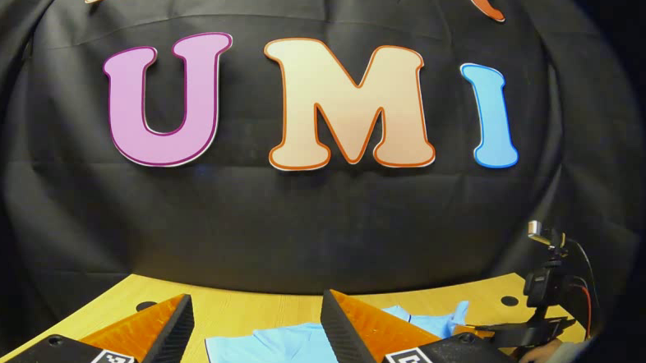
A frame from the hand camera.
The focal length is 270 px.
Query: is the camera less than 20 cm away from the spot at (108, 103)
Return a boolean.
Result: false
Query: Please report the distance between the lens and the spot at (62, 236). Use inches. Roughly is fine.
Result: 16
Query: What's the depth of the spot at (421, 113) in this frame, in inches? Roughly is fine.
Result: 20
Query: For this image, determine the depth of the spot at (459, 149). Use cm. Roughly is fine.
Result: 52
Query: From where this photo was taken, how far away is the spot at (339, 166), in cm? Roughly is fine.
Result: 49
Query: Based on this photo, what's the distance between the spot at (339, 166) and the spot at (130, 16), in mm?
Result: 663
